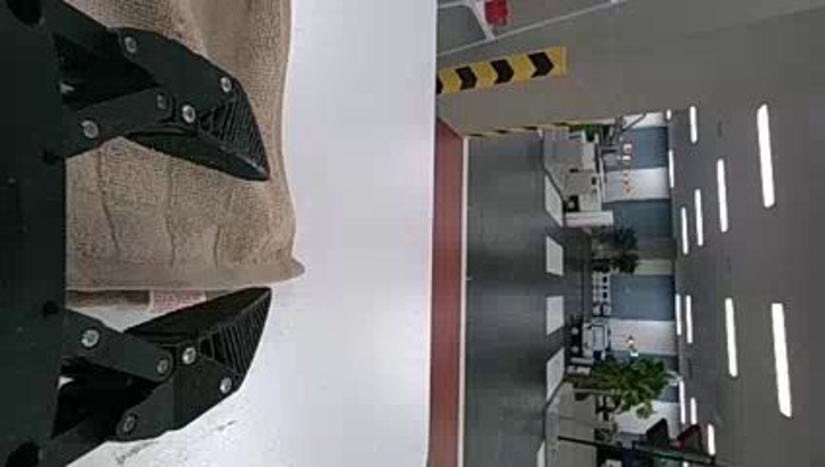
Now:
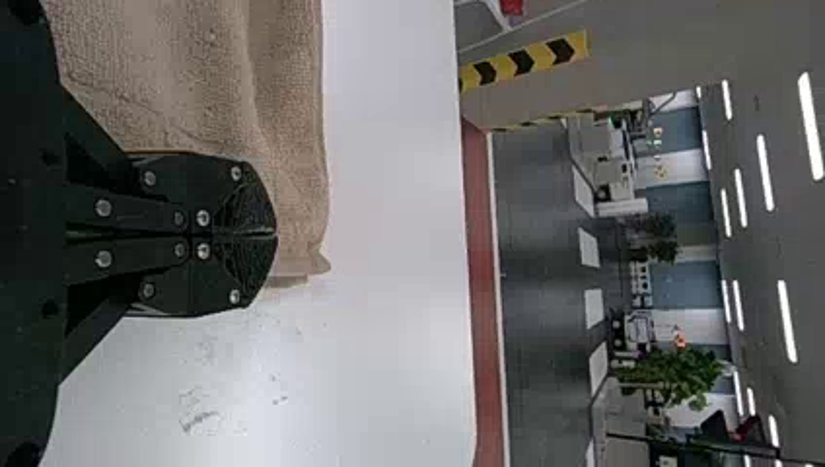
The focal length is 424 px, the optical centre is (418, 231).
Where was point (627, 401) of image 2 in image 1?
[579, 406]
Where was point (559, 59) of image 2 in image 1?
[538, 72]
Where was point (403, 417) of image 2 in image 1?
[354, 437]
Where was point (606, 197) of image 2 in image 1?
[574, 208]
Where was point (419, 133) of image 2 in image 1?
[391, 149]
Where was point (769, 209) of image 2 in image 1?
[723, 230]
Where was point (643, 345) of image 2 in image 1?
[598, 353]
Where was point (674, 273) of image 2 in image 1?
[632, 285]
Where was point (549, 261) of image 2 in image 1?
[515, 267]
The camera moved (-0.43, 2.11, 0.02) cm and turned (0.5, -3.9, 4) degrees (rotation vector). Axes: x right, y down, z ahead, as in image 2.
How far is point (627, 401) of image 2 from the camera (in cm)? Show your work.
Match in image 1: (579, 406)
Lens distortion: small
Corrected for the turn = (579, 406) rotated by (-0.5, 3.9, -4) degrees = (626, 403)
Disparity in y = 403 - 401 = 2 px, too small to triangulate
Estimated depth ≈ 819.1 cm
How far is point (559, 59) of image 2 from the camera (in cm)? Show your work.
Match in image 1: (538, 72)
Lens distortion: small
Corrected for the turn = (538, 72) rotated by (-0.5, 3.9, -4) degrees = (558, 64)
Disparity in y = 64 - 59 = 5 px, too small to triangulate
Estimated depth ≈ 199.8 cm
